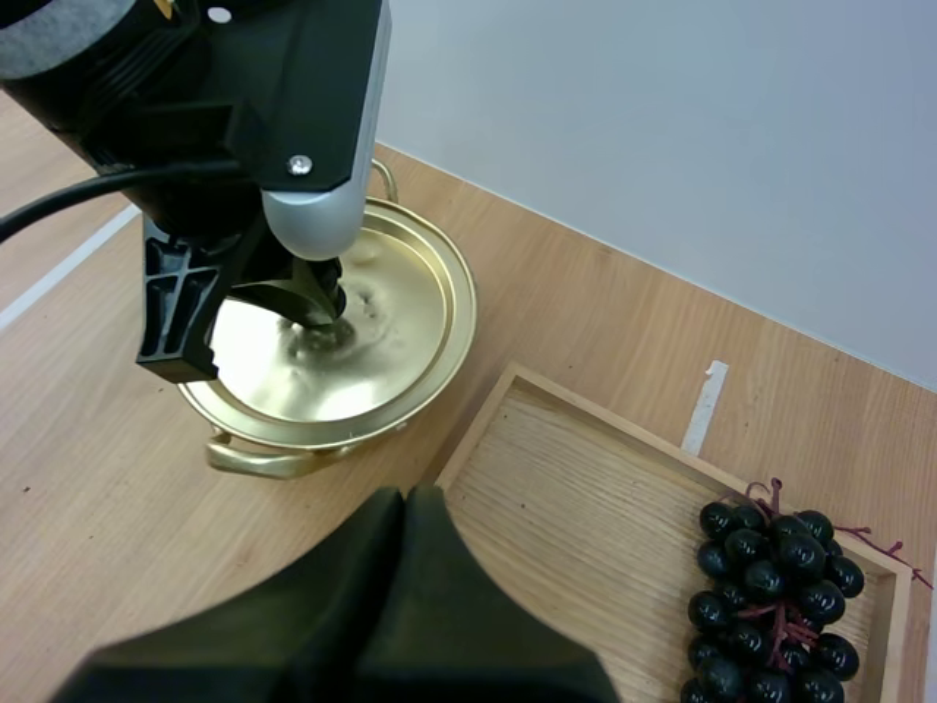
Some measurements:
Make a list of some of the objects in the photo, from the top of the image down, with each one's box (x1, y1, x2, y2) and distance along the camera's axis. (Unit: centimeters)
- gold metal pot: [180, 163, 477, 479], 29.3 cm
- wooden tray: [438, 366, 911, 703], 33.8 cm
- black grape bunch: [681, 502, 865, 703], 28.0 cm

